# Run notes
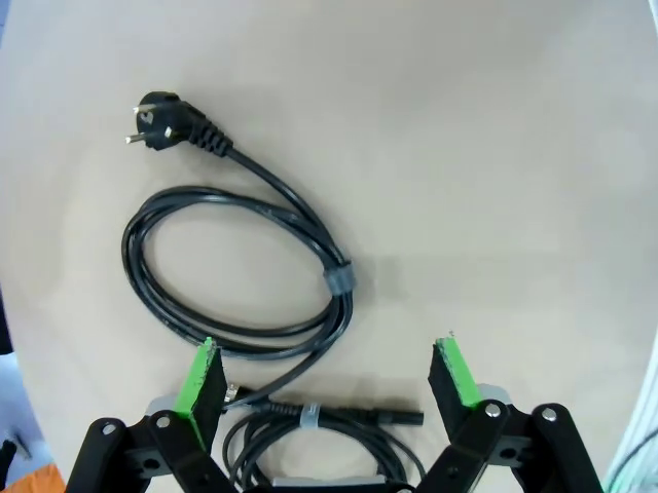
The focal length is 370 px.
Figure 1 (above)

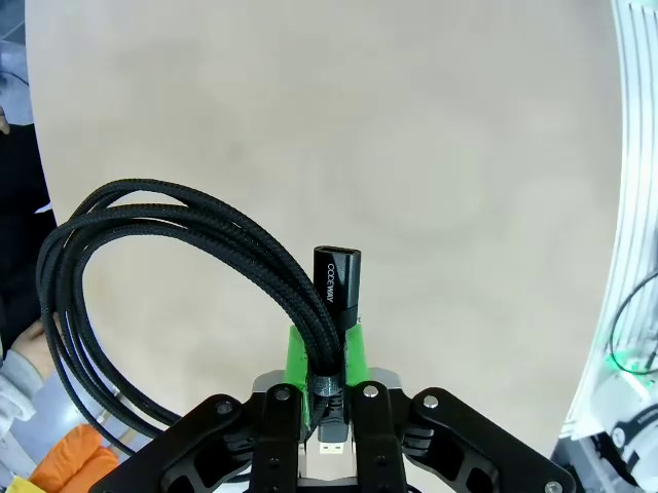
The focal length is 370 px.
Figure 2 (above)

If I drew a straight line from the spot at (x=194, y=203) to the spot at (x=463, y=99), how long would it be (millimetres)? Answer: around 248 millimetres
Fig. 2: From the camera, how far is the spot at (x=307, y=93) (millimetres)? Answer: around 282 millimetres
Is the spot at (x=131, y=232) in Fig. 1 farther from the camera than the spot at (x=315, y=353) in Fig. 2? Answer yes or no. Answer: yes
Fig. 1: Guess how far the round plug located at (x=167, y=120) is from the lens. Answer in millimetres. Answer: around 193 millimetres
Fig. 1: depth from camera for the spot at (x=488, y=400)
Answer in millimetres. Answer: around 99 millimetres
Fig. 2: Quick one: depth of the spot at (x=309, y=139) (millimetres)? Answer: around 296 millimetres
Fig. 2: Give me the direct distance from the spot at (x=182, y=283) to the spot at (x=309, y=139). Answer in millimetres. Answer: around 190 millimetres
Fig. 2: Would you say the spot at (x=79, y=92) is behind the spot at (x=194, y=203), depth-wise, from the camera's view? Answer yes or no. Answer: yes
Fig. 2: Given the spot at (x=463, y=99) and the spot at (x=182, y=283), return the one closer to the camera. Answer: the spot at (x=463, y=99)
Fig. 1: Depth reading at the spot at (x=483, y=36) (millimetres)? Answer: around 186 millimetres
